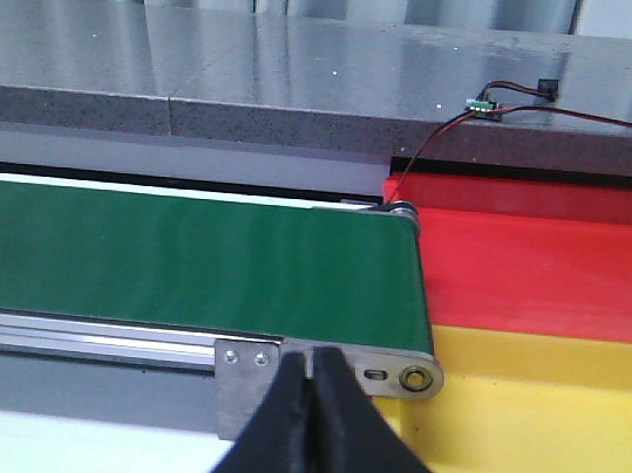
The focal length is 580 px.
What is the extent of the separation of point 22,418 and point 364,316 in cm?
20.0

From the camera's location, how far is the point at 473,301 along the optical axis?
17.53 inches

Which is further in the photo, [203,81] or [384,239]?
[203,81]

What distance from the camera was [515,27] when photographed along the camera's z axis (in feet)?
3.70

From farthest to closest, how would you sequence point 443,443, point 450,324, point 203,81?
point 203,81, point 450,324, point 443,443

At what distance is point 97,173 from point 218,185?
0.427 feet

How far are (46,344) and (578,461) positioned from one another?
0.950 ft

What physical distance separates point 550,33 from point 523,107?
0.62m

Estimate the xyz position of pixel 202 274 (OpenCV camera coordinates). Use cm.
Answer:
(-6.7, 2.2, 33.7)

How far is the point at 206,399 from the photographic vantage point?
34.3cm

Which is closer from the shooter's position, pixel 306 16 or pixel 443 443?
pixel 443 443

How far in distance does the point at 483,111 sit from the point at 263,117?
20.7 centimetres

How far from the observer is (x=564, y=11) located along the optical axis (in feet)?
3.63

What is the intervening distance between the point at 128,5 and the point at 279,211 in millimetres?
826

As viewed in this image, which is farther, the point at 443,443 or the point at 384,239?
the point at 384,239

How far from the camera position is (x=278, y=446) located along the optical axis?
78 mm

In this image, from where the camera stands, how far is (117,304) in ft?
1.00

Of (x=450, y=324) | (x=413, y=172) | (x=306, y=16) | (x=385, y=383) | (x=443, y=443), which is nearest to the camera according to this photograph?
(x=385, y=383)

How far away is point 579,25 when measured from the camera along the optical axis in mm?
1105

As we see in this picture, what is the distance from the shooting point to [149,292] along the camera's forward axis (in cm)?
31.7

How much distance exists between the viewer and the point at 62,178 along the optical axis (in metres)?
0.62

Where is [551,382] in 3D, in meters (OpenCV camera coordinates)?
(0.148, 0.092, 0.368)

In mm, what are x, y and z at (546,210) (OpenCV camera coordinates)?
(228, -26, 577)
